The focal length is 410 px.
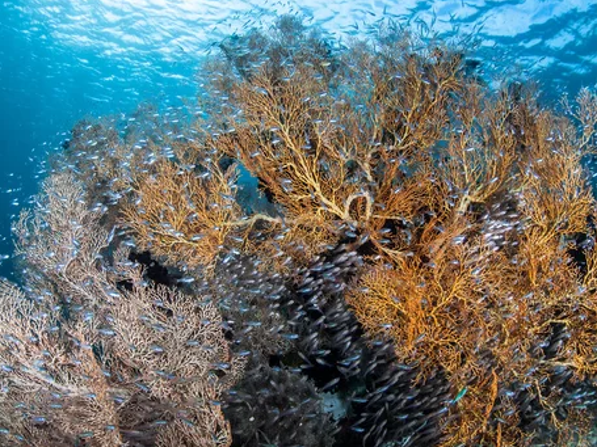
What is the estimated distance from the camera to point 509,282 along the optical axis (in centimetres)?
636

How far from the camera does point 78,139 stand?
10444 mm

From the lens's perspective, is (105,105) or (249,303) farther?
(105,105)

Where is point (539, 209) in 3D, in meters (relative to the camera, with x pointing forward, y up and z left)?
(6.63, 0.23, -3.85)

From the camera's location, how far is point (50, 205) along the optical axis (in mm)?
6519

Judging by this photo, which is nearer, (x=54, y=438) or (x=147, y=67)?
(x=54, y=438)

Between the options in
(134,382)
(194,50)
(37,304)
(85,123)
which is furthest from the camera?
(194,50)

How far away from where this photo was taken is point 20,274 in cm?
1034

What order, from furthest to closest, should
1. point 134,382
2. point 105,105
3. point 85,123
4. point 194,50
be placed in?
1. point 105,105
2. point 194,50
3. point 85,123
4. point 134,382

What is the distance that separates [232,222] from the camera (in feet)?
22.1

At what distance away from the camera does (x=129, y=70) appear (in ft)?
94.1

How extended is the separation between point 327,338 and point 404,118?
3.93 metres

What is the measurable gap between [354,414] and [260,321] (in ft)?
6.71

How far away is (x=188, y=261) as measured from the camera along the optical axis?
262 inches

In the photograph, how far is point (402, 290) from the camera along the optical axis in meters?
5.99

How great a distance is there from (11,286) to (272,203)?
4823 mm

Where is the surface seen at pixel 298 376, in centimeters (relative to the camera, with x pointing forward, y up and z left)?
(598, -226, 1)

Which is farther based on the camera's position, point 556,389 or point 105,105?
point 105,105

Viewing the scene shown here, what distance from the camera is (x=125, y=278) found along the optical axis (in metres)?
6.36

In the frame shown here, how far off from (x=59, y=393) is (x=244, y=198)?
658 centimetres

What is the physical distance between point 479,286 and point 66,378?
549 cm

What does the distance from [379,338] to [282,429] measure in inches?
75.2

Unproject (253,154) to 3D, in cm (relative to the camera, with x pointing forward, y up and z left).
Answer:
(641, 110, 71)
